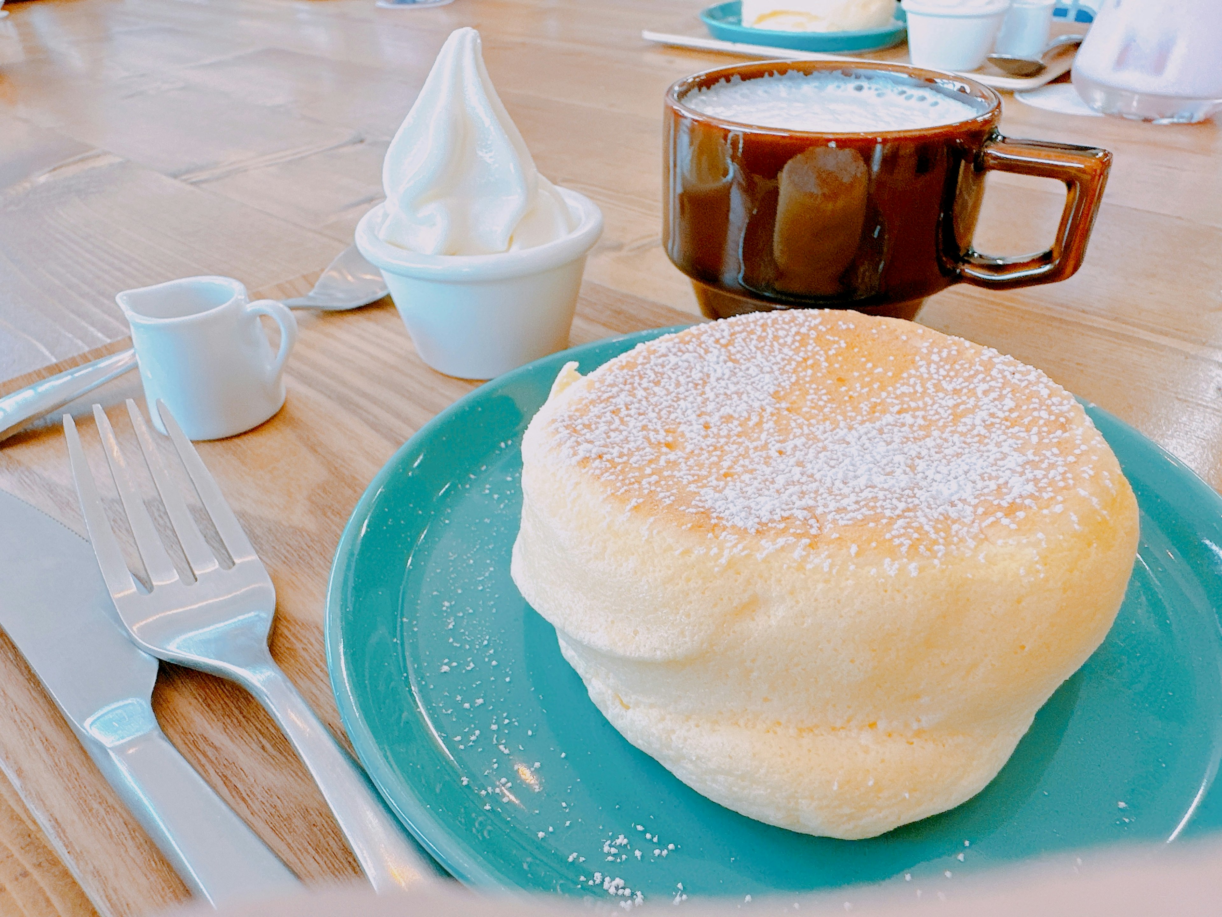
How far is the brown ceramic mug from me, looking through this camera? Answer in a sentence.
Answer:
I'd say 26.3 cm.
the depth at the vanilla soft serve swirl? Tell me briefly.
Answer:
30.3 cm from the camera.
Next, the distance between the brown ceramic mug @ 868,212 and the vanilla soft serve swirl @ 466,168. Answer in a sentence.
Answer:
That's roughly 11.3 cm.
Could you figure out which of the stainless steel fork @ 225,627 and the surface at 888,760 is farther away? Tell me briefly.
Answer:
The stainless steel fork @ 225,627, I'd say.
